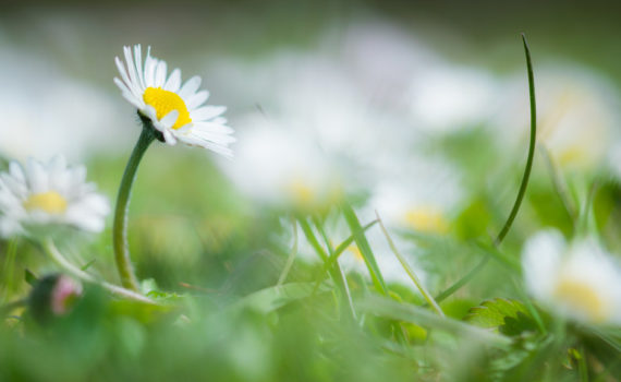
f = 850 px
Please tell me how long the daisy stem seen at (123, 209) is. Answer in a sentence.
Judging from the image, the daisy stem seen at (123, 209) is about 0.025 m long.

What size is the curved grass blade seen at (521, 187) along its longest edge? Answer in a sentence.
The longest side of the curved grass blade seen at (521, 187) is approximately 0.041 m.

